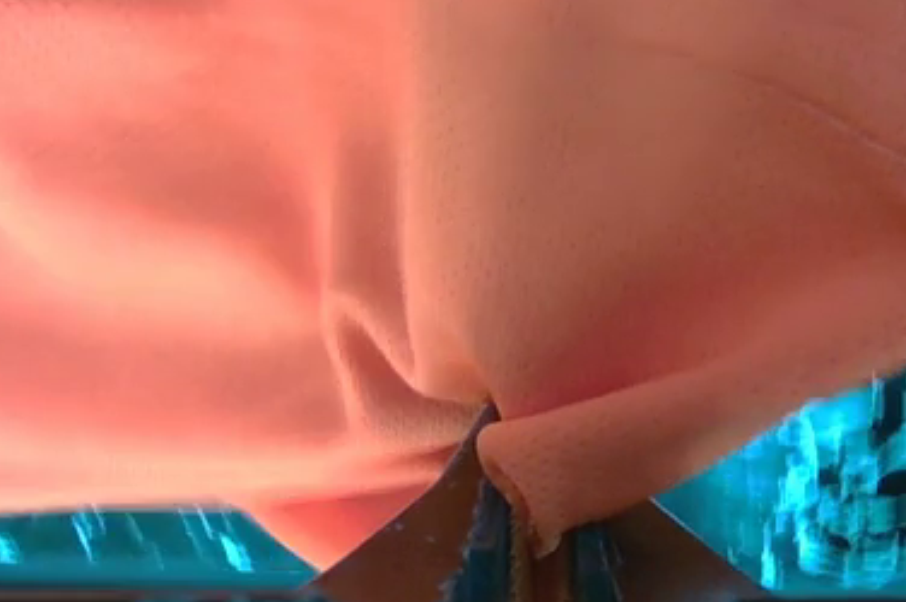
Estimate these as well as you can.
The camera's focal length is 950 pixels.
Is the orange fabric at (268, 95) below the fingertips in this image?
No.
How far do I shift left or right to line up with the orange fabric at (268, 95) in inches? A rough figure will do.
Roughly 2 inches to the left.
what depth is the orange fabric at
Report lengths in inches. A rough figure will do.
I'd say 6 inches.
